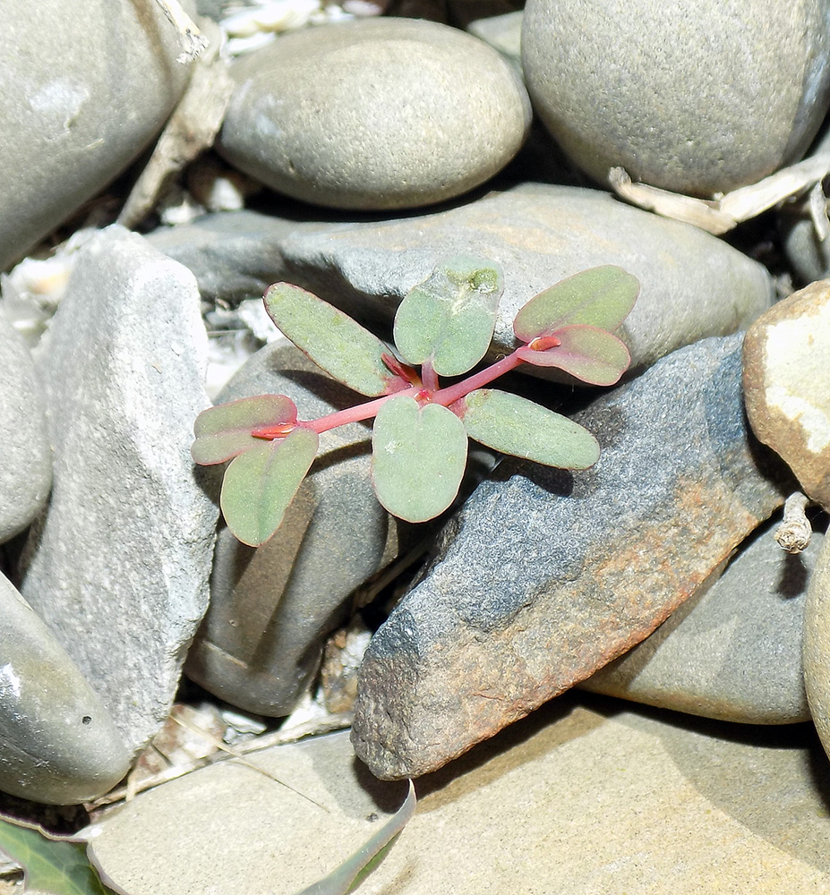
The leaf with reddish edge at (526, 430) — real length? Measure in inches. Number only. 0.5
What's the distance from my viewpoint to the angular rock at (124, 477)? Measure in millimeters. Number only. 107
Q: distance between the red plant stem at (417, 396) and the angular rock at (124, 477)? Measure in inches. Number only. 1.0
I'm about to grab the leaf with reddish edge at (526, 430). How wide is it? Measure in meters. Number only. 0.004
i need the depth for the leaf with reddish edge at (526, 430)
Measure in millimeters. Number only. 101
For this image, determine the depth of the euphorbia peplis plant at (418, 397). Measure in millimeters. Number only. 104
